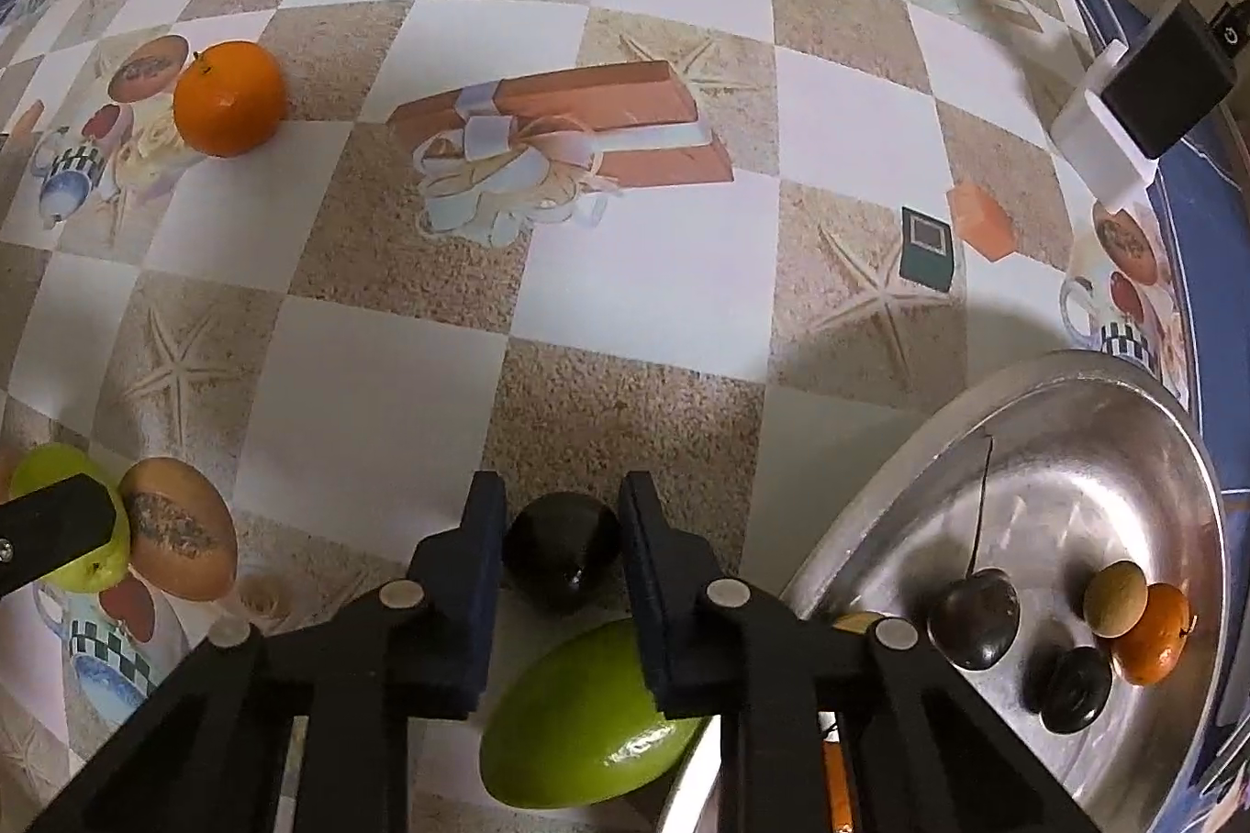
Tell me the width of the small dark fruit at x=563, y=554 in the real world. Report lengths in cm. Say it as you would aloud.
Answer:
two centimetres
Please give distance of the small dark fruit at x=563, y=554 from the dark cherry at x=972, y=618. Report lengths in cm. Say it as you would aloud.
Answer:
eleven centimetres
Can you tell how far the small dark fruit at x=563, y=554 is from the camera? Report lengths in cm. Say it as you would aloud.
Answer:
eleven centimetres
From the camera, how far is the larger green fruit at x=586, y=719? Report lengths in cm. Say it as you would aloud.
Answer:
nine centimetres
